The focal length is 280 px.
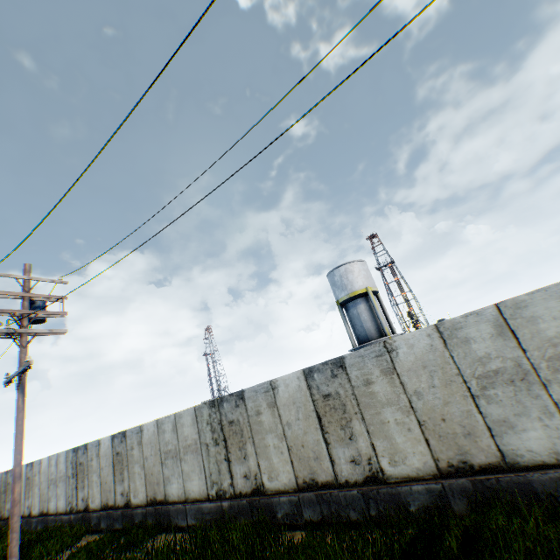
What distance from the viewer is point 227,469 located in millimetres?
9039

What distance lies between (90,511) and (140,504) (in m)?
4.29

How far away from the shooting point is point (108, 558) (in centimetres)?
906

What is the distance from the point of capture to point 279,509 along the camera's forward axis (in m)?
7.77

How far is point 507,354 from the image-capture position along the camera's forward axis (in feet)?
18.3

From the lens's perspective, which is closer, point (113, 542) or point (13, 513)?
point (13, 513)

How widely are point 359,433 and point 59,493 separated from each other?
58.5 feet

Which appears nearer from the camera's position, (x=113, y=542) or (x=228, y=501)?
(x=228, y=501)

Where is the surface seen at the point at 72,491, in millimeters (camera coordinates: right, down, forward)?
(-10692, 10872, 14406)

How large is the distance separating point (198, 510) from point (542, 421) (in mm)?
10114

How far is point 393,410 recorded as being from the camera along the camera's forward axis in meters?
6.57

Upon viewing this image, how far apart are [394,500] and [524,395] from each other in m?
3.56

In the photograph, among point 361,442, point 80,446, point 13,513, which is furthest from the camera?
point 80,446

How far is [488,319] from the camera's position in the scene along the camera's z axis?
5824 mm

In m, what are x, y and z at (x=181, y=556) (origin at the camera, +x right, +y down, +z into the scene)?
(-2.34, 6.57, 6.64)

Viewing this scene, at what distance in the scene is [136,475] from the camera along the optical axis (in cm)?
1164

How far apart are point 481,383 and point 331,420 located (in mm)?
3592

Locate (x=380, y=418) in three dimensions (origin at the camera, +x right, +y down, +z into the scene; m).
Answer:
(2.40, 3.32, 6.71)

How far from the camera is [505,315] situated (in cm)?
568

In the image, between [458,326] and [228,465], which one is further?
[228,465]

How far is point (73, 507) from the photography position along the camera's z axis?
1412cm

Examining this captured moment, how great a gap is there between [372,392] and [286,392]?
2540mm

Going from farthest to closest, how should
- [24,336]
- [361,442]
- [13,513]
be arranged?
[24,336] > [13,513] > [361,442]
